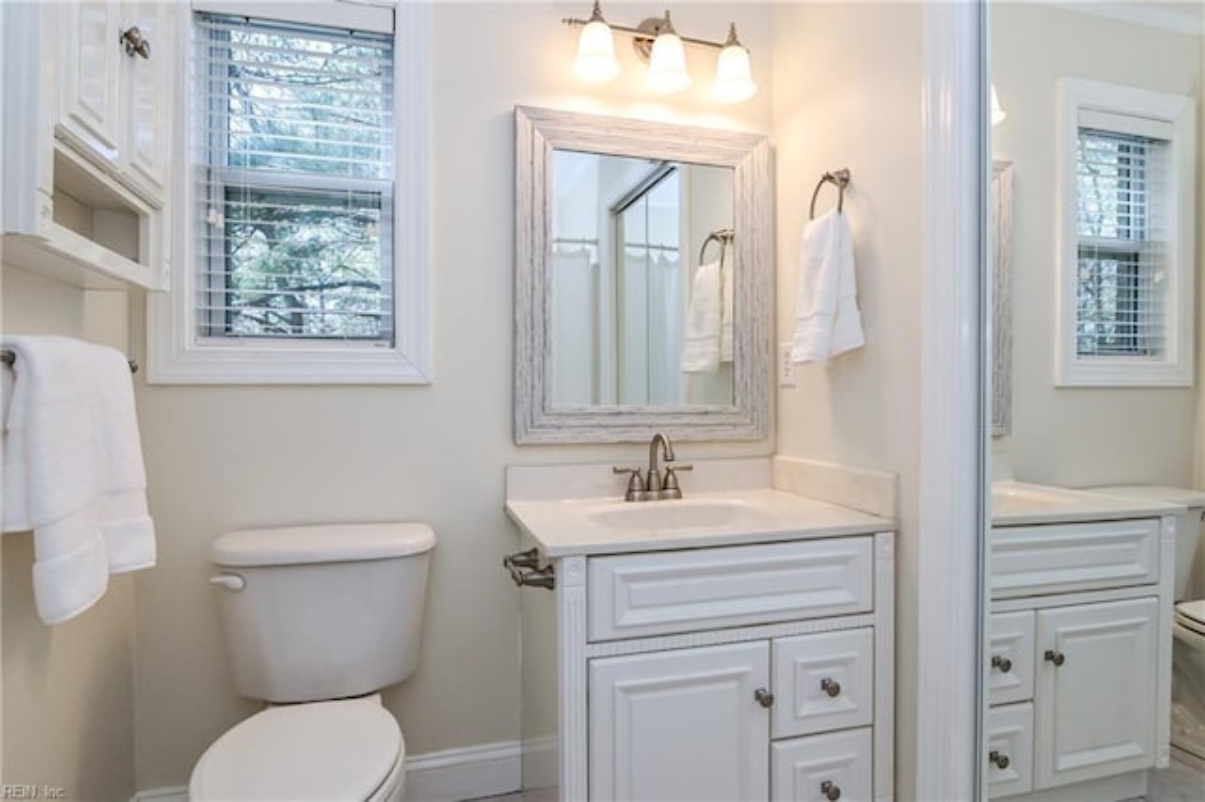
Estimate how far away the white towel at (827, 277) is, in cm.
159.0
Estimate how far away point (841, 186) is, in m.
1.656
